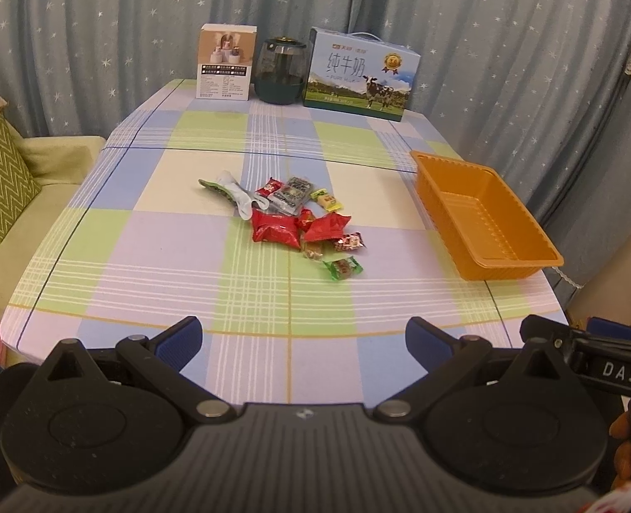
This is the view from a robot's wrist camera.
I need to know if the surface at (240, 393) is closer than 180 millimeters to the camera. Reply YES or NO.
NO

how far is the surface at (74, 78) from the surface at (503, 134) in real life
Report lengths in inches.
67.3 inches

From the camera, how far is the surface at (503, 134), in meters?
1.076 meters

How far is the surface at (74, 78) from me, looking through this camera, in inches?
28.2 inches

